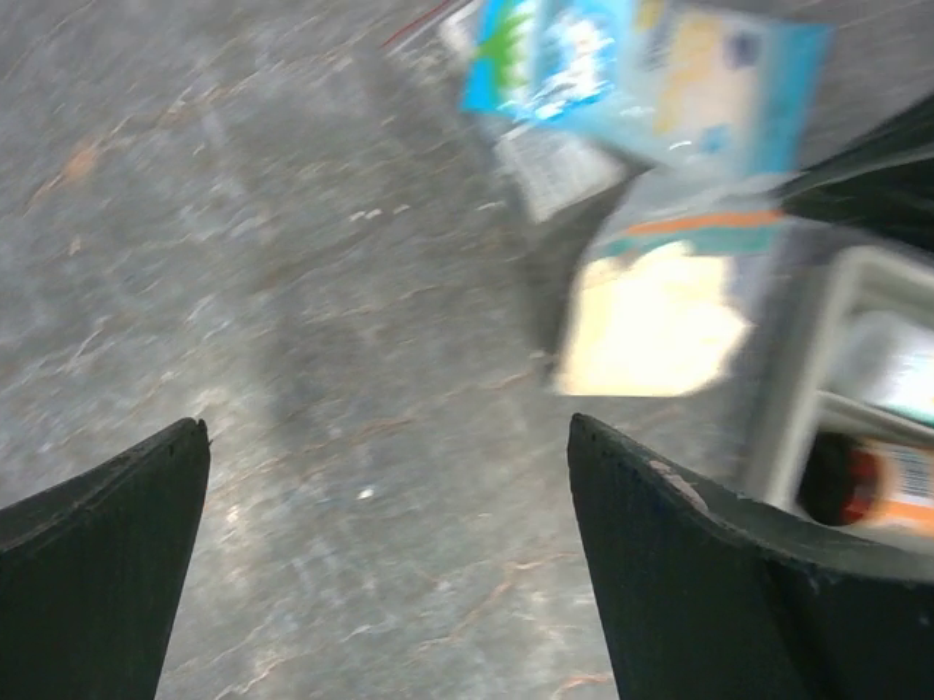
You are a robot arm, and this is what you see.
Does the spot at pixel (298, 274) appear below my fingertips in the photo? no
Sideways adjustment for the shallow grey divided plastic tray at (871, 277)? right by 23.3 cm
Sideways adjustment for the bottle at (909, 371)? right by 23.4 cm
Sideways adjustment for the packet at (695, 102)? right by 14.7 cm
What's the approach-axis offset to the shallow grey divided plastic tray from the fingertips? approx. 13.7 cm
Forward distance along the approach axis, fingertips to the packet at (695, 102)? approx. 20.0 cm
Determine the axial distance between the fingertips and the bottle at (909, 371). approx. 8.9 cm
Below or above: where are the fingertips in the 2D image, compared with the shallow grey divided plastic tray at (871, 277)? below
